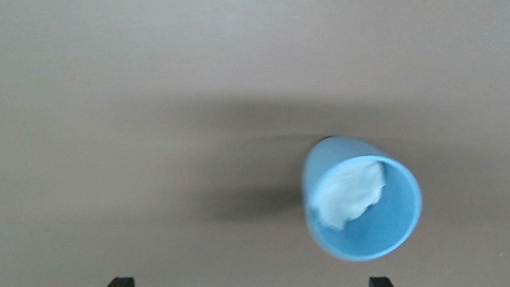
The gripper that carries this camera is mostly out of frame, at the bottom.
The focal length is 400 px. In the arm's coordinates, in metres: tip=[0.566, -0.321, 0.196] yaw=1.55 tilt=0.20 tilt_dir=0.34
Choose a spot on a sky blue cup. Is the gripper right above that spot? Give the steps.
Sky blue cup: at (384, 226)
Going straight down, the gripper lands at: (250, 144)
Error right in the image ≈ 0.102 m
Error up in the image ≈ -0.049 m
Image right, in the arm's axes = (cos(yaw), sin(yaw)) = (cos(1.55), sin(1.55)) = (0.021, 1.000)
Image up, in the arm's axes = (-sin(yaw), cos(yaw)) = (-1.000, 0.021)
Move = error right * image right + error up * image up = 0.102 * (0.021, 1.000) + (-0.049) * (-1.000, 0.021) = (0.051, 0.101) m
Goal = tip + move = (0.566, -0.321) + (0.051, 0.101) = (0.617, -0.220) m
Length of the move = sqrt(0.051^2 + 0.101^2) = 0.113 m
Lined up (within 0.02 m)? 0.113 >= 0.02, so no
